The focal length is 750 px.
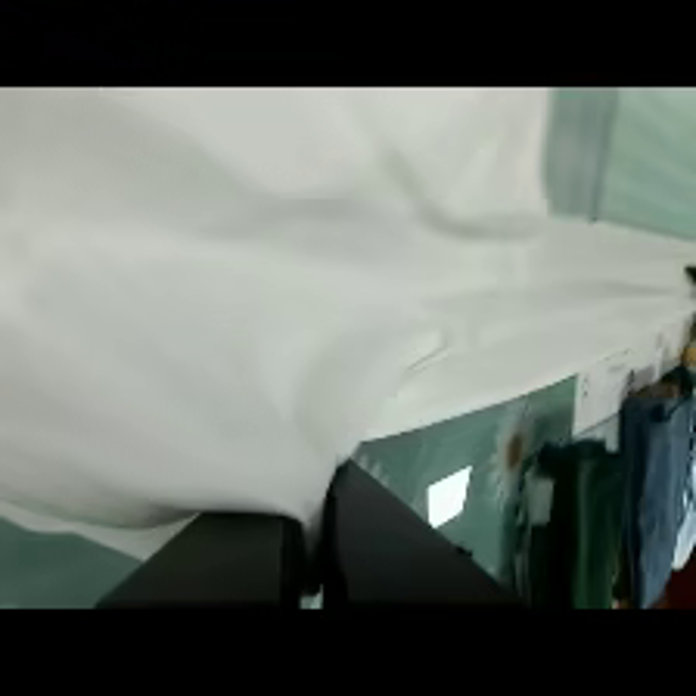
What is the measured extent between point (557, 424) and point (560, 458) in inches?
1.79

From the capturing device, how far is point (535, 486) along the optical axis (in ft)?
2.793

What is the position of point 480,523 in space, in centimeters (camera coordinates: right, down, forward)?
(15.6, 16.4, 74.6)

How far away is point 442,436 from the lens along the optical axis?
67.5 centimetres

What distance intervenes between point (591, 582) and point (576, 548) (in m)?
0.073

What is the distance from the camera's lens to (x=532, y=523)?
0.846 metres

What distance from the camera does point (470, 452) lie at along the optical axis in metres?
0.723

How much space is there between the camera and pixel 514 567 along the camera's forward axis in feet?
2.678

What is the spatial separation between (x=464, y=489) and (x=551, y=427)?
21.3cm

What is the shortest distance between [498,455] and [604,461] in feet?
0.707

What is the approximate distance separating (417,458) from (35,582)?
0.360 m

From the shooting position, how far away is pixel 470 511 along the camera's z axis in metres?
0.730

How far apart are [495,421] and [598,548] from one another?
28.5cm

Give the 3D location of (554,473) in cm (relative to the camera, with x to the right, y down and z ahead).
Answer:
(26.9, 13.3, 87.0)

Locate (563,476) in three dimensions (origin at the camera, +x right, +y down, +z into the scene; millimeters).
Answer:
(278, 136, 867)

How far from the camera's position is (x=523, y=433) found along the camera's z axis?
0.817 m

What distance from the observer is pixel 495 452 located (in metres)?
0.766

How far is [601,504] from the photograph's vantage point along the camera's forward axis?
3.003 ft
